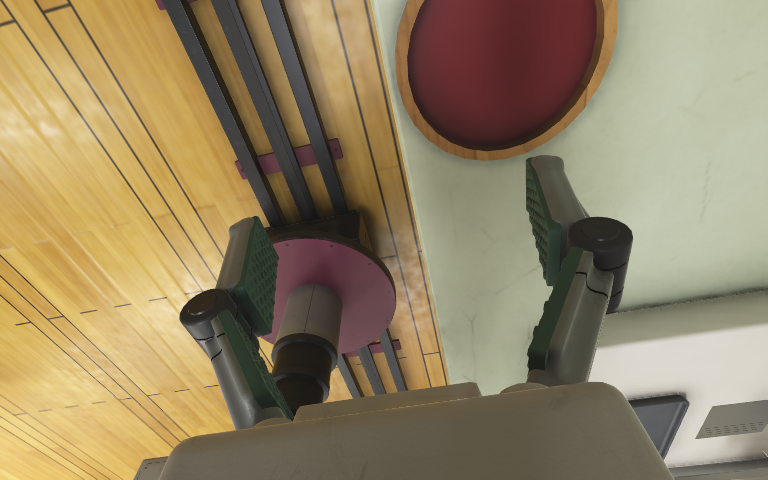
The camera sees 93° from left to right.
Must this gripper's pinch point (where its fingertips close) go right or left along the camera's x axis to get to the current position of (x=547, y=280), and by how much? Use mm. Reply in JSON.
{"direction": "right", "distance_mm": 50}

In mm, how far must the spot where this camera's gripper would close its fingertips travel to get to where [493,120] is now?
134

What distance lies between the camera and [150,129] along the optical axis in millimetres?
1035

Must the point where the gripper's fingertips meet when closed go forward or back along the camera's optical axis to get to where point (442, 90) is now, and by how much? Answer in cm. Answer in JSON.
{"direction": "forward", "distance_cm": 7.8}

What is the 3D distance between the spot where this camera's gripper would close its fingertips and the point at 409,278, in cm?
121.9

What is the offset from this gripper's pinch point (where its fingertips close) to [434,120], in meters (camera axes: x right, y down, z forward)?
(0.030, -0.070, 0.089)

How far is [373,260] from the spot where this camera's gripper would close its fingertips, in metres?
0.833

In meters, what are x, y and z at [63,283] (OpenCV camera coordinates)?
(-1.185, 0.161, 1.362)

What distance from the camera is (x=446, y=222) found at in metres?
0.298

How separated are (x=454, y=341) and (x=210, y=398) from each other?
1818 mm

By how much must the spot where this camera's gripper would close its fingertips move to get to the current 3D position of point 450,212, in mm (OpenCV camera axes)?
(49, -12, 134)

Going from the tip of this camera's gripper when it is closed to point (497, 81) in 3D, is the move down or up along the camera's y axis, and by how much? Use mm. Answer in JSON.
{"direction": "up", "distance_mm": 91}

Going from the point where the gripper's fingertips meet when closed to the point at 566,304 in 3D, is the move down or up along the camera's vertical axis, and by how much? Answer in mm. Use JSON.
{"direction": "down", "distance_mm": 25}

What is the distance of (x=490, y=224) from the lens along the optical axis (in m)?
0.299

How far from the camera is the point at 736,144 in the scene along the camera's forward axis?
0.262m

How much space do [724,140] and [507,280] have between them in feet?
0.600

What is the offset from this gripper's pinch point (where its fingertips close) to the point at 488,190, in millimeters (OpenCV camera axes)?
(76, -28, 123)

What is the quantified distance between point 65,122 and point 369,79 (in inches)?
33.56

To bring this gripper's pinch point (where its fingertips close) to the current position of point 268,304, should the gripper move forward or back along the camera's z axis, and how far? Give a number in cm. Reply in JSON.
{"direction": "back", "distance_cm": 1.8}

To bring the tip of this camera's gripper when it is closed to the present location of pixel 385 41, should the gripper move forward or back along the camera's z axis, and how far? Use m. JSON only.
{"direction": "forward", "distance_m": 0.064}
